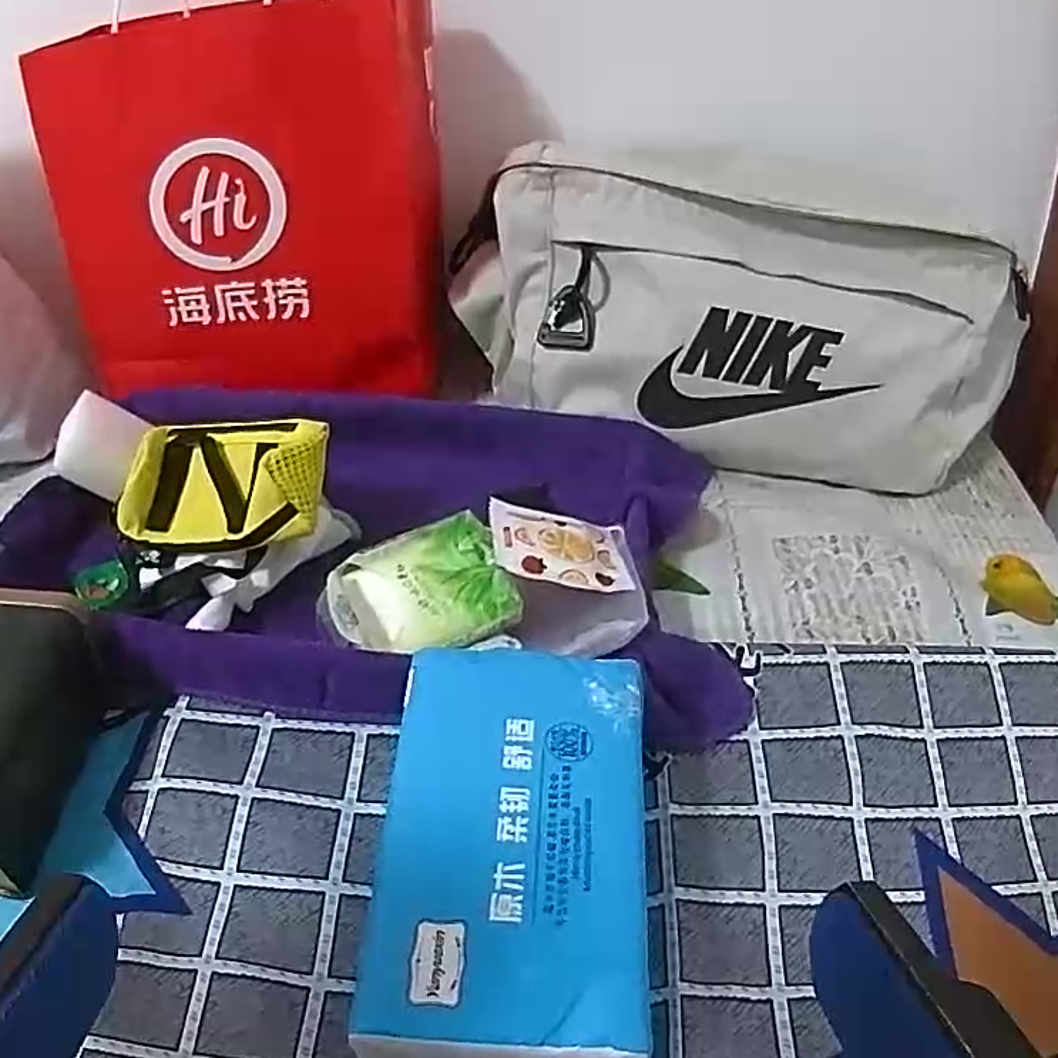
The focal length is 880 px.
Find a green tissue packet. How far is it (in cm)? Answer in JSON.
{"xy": [435, 598], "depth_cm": 38.6}
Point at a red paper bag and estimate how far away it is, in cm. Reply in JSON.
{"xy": [235, 200], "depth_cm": 45.1}
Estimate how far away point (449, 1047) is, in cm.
23.0
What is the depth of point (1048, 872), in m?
0.309
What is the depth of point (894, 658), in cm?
38.0
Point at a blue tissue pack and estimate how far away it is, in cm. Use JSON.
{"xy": [520, 883], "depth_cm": 26.2}
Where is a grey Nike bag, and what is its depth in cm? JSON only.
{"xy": [748, 313], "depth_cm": 45.4}
